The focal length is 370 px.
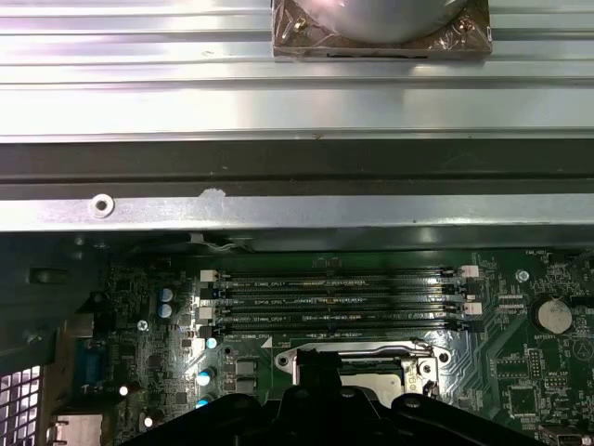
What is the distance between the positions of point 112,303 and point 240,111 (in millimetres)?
154

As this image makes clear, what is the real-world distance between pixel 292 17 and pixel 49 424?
11.46 inches

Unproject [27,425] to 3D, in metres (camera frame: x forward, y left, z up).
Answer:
(0.170, 0.126, -0.092)

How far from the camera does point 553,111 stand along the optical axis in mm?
264

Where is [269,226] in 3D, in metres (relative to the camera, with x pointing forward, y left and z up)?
(0.077, 0.006, 0.000)

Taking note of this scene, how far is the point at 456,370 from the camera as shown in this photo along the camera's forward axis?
21.7 cm

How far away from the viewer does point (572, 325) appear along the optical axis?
0.724 feet

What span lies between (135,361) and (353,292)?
13.7 centimetres

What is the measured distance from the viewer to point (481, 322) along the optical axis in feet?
0.67

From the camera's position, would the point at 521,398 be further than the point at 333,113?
No

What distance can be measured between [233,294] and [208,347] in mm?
33

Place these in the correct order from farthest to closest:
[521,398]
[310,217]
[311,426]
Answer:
[521,398] → [311,426] → [310,217]

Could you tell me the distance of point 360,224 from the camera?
7.7cm

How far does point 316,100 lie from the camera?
0.878ft

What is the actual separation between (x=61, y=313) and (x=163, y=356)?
0.236 feet

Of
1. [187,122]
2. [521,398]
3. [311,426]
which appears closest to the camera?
[311,426]

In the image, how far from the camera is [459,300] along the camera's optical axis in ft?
0.70

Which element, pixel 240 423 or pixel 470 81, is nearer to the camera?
pixel 240 423

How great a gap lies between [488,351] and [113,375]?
22.4 centimetres

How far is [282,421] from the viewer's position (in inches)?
3.95

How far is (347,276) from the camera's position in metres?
0.22

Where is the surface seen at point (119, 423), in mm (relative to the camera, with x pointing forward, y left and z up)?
(206, 101, -111)
